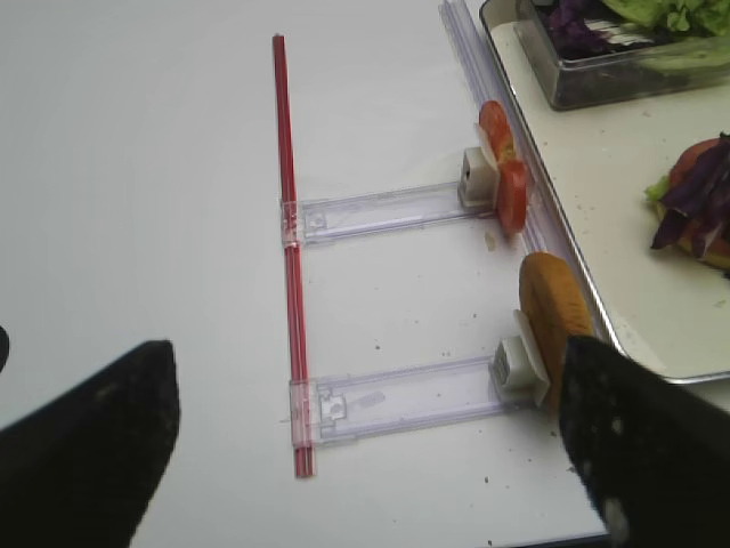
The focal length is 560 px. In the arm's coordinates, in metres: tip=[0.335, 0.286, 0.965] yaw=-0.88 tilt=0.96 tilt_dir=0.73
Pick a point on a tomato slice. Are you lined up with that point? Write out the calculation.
Tomato slice: pixel (513, 171)
Going straight down, the gripper lands at: (387, 520)
Error right in the picture ~ 0.085 m
Error up in the picture ~ 0.186 m
Picture right, in the arm's axes = (cos(yaw), sin(yaw)) = (cos(-0.88), sin(-0.88)) = (0.637, -0.771)
Picture up, in the arm's axes = (-sin(yaw), cos(yaw)) = (0.771, 0.637)
Move = error right * picture right + error up * picture up = 0.085 * (0.637, -0.771) + 0.186 * (0.771, 0.637) = (0.198, 0.053) m
New position = tip + move = (0.335, 0.286) + (0.198, 0.053) = (0.533, 0.339) m
Length of the move = sqrt(0.198**2 + 0.053**2) = 0.205 m
Lined up (within 0.02 m)? 0.205 >= 0.02, so no
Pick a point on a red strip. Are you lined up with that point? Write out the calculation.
Red strip: pixel (292, 254)
Going straight down, the gripper lands at: (387, 520)
Error right in the picture ~ -0.062 m
Error up in the picture ~ 0.171 m
Picture right, in the arm's axes = (cos(yaw), sin(yaw)) = (cos(-0.88), sin(-0.88)) = (0.637, -0.771)
Picture up, in the arm's axes = (-sin(yaw), cos(yaw)) = (0.771, 0.637)
Move = error right * picture right + error up * picture up = -0.062 * (0.637, -0.771) + 0.171 * (0.771, 0.637) = (0.092, 0.157) m
New position = tip + move = (0.335, 0.286) + (0.092, 0.157) = (0.427, 0.443) m
Length of the move = sqrt(0.092**2 + 0.157**2) = 0.182 m
Lined up (within 0.02 m)? 0.182 >= 0.02, so no
